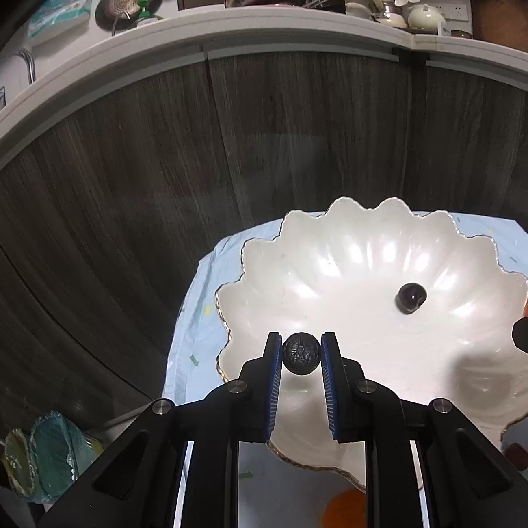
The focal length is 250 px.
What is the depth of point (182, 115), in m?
0.252
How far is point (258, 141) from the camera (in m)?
0.337
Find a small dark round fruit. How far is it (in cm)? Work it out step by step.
Location: (300, 347)
Edge pixels: (301, 332), (301, 375)
Span in the image = 375 − 332 = 43 px
Actual span ≈ 2.1 cm
Depth = focal length × actual span ÷ span in the image = 250 × 2.1 ÷ 43 = 12.2 cm
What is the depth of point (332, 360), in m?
0.092
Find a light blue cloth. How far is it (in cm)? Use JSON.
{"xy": [271, 481], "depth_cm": 14.1}
